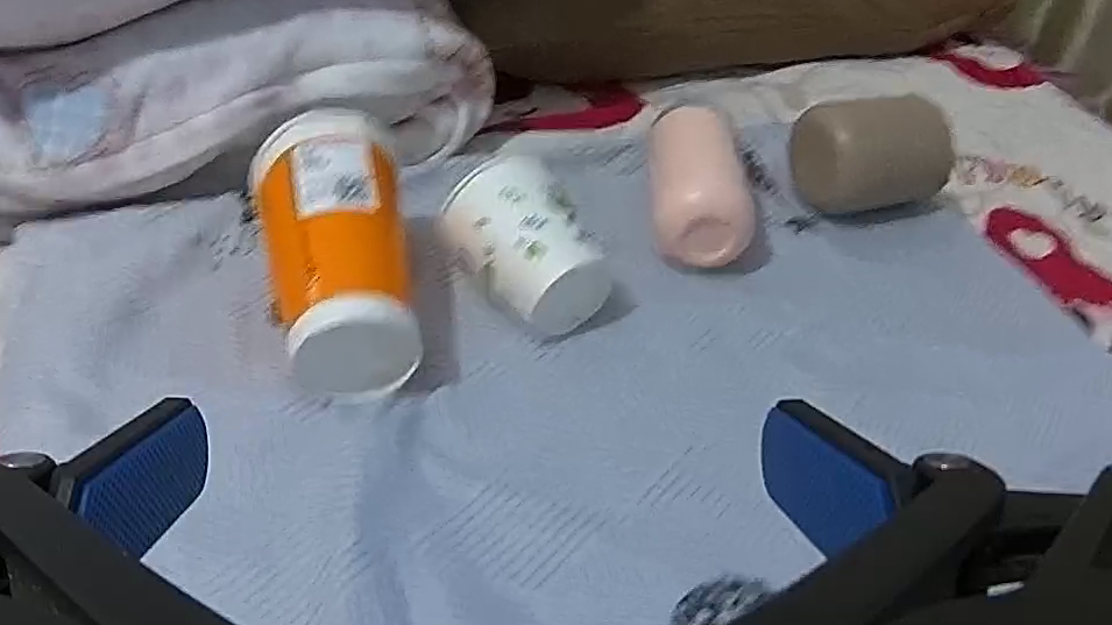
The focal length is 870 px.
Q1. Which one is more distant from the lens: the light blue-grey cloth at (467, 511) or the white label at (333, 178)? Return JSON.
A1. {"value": "white label"}

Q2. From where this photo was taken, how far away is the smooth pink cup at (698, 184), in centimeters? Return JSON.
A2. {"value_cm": 49.1}

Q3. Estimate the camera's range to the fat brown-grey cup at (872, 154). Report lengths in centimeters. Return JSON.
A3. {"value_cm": 52.6}

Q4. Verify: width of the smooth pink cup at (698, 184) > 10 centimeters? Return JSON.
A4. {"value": false}

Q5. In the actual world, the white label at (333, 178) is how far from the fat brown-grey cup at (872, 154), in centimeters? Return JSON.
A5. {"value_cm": 34.6}

